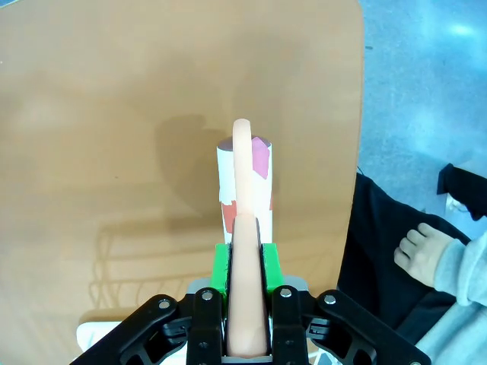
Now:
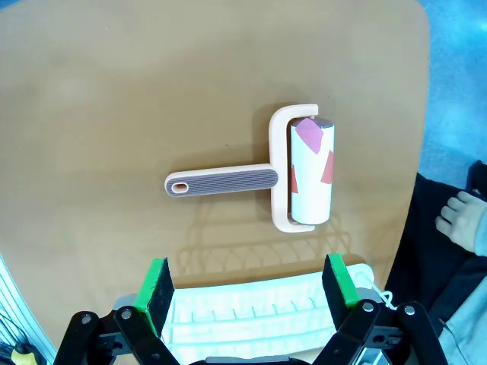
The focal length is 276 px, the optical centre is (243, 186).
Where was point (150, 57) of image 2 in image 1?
[37, 87]
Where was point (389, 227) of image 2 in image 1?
[326, 254]
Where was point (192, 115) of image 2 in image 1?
[79, 145]
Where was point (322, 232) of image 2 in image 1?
hidden
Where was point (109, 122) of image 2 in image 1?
[8, 155]
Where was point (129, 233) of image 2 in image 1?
[41, 266]
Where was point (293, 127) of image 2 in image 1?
moved
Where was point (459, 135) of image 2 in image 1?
[427, 140]
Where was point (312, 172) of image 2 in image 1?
moved
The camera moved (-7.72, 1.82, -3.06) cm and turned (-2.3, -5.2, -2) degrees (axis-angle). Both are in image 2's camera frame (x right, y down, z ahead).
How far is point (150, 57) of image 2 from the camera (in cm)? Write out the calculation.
Same point in image 1: (37, 87)
Lens distortion: too large to triangulate
Depth ≈ 23.2 cm
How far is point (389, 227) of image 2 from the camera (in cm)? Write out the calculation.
Same point in image 1: (326, 254)
Lens distortion: too large to triangulate
Depth ≈ 35.3 cm
